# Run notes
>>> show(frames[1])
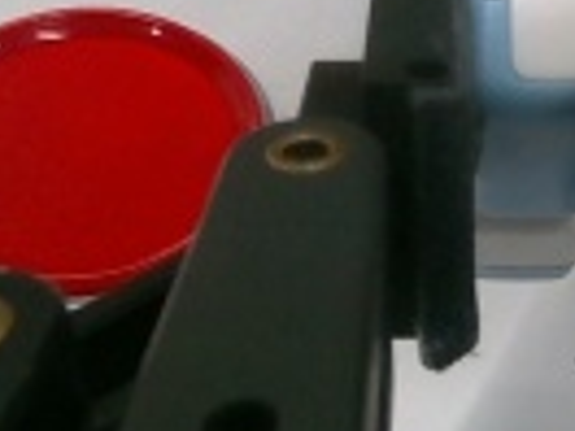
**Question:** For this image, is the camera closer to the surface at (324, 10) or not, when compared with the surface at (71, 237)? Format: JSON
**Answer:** {"result": false}

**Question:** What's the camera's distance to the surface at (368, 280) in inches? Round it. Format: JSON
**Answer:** {"result_in": 3}

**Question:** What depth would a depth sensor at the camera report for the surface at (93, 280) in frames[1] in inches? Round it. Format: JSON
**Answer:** {"result_in": 8}

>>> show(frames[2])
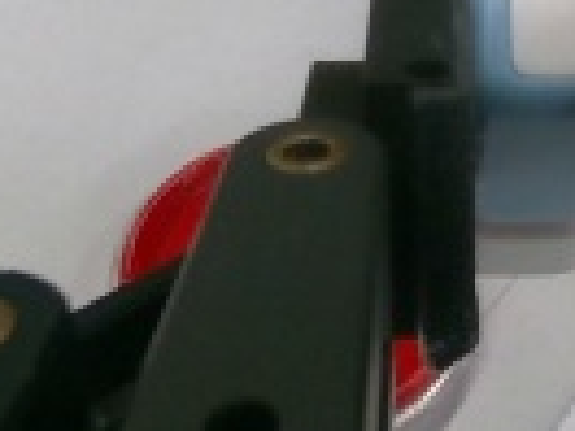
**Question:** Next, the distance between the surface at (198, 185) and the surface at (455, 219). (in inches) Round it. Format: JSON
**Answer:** {"result_in": 6}

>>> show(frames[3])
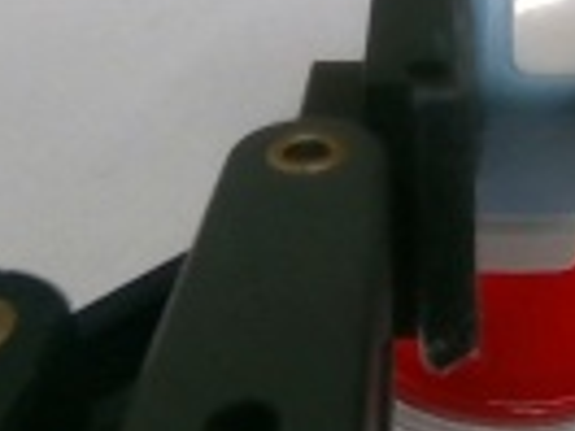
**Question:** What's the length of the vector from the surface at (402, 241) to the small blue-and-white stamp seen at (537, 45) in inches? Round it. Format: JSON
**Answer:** {"result_in": 1}

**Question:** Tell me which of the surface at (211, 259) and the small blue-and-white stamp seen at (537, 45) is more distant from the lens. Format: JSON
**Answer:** {"result": "small blue-and-white stamp seen at (537, 45)"}

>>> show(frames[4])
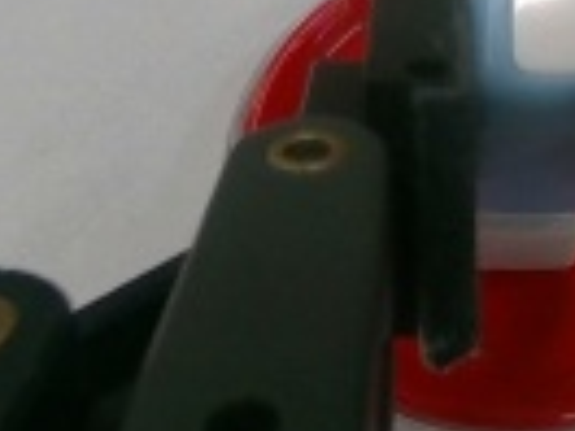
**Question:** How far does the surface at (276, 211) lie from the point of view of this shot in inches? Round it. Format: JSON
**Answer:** {"result_in": 3}

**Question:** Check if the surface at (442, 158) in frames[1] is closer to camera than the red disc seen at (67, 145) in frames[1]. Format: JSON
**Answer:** {"result": true}

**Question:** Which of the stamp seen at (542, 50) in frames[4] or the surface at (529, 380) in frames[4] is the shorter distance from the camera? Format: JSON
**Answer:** {"result": "stamp seen at (542, 50) in frames[4]"}

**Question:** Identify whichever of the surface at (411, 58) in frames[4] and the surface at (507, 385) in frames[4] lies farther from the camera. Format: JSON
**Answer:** {"result": "surface at (507, 385) in frames[4]"}

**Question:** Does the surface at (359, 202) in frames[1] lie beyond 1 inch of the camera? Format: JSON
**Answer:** {"result": true}

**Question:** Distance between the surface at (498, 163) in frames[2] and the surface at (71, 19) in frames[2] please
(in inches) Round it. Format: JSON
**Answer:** {"result_in": 8}

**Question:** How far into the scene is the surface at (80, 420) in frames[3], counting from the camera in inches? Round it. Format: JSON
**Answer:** {"result_in": 3}

